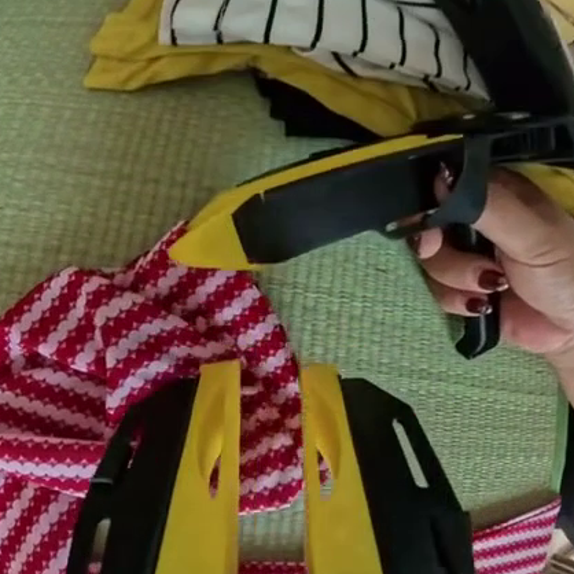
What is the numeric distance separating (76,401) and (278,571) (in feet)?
0.674

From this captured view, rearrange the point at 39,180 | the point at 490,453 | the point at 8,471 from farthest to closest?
the point at 490,453 > the point at 39,180 > the point at 8,471

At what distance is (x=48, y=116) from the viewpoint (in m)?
0.288

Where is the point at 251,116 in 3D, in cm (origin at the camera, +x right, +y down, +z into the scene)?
(-3.0, -15.8, 34.5)

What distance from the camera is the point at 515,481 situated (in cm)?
34.2

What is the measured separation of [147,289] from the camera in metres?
0.260

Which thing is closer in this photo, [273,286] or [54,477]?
[54,477]

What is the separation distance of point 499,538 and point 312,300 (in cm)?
31.9

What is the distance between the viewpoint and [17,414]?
21.8cm

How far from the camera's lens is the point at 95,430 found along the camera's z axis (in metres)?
0.237

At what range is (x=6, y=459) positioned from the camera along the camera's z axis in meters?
0.202

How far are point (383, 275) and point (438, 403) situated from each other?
0.131 metres

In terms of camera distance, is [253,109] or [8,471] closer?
[8,471]

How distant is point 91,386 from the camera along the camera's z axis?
0.792ft

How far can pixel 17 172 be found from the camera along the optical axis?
270 millimetres

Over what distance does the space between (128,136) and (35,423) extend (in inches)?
9.39

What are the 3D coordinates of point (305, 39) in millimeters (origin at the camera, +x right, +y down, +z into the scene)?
(15, -187, 266)

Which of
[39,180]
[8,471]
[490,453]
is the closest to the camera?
[8,471]

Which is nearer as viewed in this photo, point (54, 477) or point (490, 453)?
point (54, 477)

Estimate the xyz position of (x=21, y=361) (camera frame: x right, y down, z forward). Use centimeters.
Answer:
(-18.7, 4.4, 23.0)

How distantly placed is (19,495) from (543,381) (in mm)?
528

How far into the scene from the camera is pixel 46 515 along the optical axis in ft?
0.703

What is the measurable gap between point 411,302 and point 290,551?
0.813 feet
